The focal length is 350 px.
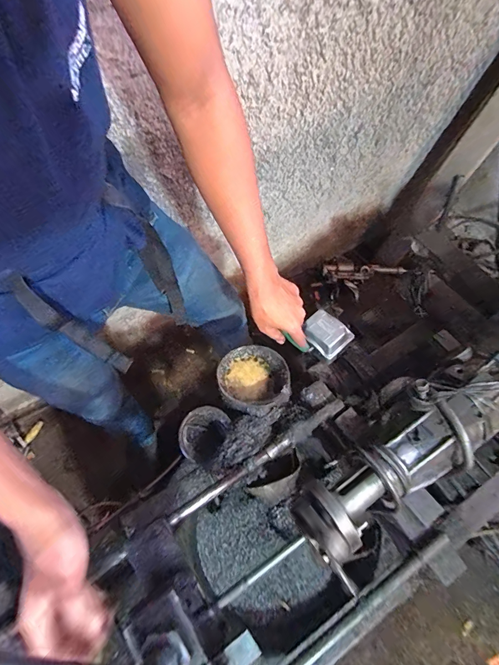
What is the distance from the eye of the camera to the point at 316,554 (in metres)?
0.896

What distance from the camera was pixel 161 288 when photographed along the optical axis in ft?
1.905

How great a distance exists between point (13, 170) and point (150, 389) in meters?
1.126

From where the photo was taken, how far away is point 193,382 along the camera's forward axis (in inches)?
51.03

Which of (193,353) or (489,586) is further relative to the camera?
(193,353)

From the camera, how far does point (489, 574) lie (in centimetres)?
96.1

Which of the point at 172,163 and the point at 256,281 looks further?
the point at 172,163

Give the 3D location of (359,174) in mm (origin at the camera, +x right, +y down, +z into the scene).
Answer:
(374, -538, 1202)

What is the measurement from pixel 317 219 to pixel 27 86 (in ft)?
3.867

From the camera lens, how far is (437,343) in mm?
683

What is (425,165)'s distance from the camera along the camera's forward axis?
1.277 m

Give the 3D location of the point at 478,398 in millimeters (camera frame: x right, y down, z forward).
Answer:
(287, 83, 443)

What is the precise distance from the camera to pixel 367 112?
3.299 feet

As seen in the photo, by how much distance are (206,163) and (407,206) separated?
1.199 metres

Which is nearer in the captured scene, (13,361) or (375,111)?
(13,361)

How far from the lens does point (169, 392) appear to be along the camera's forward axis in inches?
50.75

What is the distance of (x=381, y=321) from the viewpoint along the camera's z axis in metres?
1.373

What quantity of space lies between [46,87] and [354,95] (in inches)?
37.47

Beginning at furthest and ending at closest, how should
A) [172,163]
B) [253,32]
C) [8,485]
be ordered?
[172,163] → [253,32] → [8,485]

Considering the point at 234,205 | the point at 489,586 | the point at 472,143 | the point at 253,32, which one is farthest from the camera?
the point at 472,143

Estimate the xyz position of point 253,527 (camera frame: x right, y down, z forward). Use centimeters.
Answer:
(1.0, 53.1, 95.7)

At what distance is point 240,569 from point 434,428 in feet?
2.417

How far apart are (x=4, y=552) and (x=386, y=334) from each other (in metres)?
1.359
